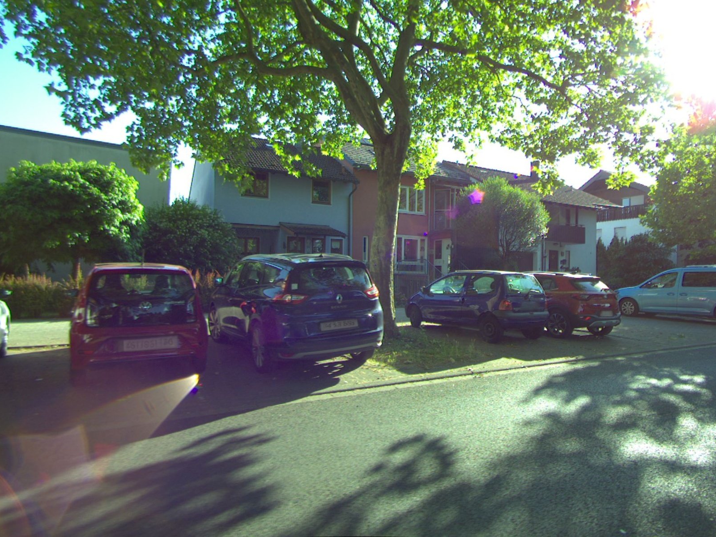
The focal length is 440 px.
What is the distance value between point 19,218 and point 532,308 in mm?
13886

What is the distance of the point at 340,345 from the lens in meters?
5.90

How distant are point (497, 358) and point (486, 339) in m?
1.67

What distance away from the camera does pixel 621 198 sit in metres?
41.0

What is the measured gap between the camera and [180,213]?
55.9 feet

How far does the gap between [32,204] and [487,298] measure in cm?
1243

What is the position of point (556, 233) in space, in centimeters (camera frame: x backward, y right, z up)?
(-2704, 1222, 207)

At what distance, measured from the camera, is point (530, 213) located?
21.4 meters

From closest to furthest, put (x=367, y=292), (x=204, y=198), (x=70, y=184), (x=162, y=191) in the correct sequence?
(x=367, y=292) → (x=70, y=184) → (x=162, y=191) → (x=204, y=198)

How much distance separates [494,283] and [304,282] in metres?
4.23

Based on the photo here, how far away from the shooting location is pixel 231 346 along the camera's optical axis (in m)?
8.04

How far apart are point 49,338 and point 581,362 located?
958 cm

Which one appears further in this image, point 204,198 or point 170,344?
point 204,198

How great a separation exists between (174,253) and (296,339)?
1235 centimetres

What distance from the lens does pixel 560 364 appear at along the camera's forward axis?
7.03 m

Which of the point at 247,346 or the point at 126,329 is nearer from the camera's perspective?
the point at 126,329

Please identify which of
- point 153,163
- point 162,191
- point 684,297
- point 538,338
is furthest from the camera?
point 162,191

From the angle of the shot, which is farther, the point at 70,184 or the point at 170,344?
the point at 70,184

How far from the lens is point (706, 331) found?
37.5ft

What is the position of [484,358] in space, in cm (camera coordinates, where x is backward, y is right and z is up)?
(-727, 210, -143)

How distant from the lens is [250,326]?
6.34 metres

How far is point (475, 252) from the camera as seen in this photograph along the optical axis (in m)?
24.1

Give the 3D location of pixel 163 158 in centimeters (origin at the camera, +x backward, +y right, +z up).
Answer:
(-1050, -462, 251)
